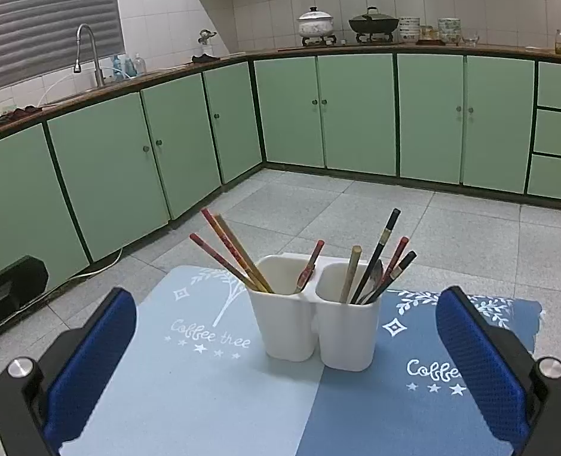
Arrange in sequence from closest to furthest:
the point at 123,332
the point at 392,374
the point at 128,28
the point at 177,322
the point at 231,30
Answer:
the point at 123,332 → the point at 392,374 → the point at 177,322 → the point at 128,28 → the point at 231,30

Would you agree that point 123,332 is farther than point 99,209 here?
No

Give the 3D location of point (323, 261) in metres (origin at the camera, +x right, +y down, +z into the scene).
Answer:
(0.051, 0.040, 0.433)

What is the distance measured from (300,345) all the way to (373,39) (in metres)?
2.026

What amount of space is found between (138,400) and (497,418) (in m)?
0.449

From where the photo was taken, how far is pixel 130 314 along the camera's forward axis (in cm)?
11.3

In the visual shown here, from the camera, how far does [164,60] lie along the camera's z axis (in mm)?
2209

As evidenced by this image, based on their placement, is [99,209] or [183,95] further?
[183,95]

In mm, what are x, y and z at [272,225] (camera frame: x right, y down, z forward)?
(-41, -12, 1816)

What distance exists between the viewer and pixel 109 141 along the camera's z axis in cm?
148.1

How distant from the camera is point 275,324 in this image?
1.381ft

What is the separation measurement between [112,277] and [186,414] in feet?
4.389

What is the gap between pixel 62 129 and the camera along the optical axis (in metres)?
1.293

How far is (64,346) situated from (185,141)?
187.6 centimetres

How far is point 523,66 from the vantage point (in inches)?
51.12

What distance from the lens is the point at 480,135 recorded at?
1.597 metres

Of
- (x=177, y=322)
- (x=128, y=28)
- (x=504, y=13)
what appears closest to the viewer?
(x=177, y=322)

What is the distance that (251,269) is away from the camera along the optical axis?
409mm

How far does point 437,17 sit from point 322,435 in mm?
2300

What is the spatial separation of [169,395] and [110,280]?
1.280m

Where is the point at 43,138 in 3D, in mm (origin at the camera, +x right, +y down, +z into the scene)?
(-968, -336, 1237)

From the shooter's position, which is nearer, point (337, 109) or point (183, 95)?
point (183, 95)

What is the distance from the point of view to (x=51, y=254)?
137.1 centimetres
